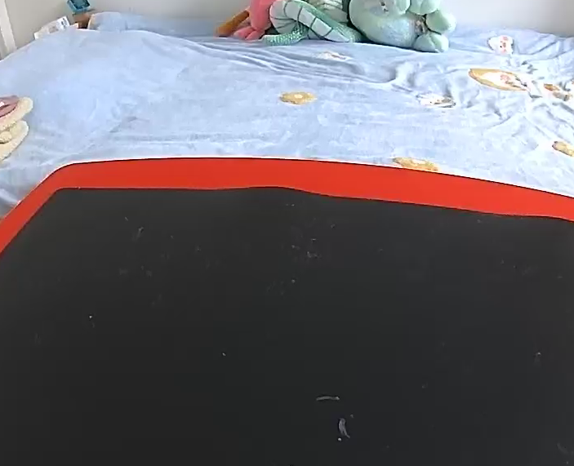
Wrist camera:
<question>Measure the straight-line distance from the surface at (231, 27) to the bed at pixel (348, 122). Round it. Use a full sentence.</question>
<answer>A string stretched from the surface at (231, 27) to the bed at pixel (348, 122) would measure 86 centimetres.</answer>
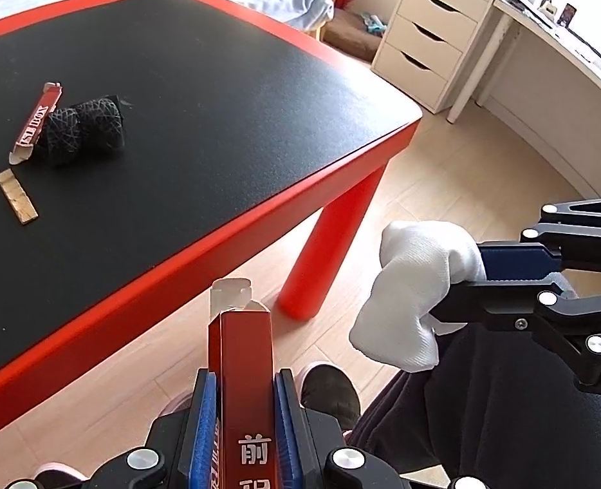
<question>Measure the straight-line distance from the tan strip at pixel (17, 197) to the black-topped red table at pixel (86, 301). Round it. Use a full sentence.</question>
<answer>A string stretched from the tan strip at pixel (17, 197) to the black-topped red table at pixel (86, 301) would measure 10 centimetres.</answer>
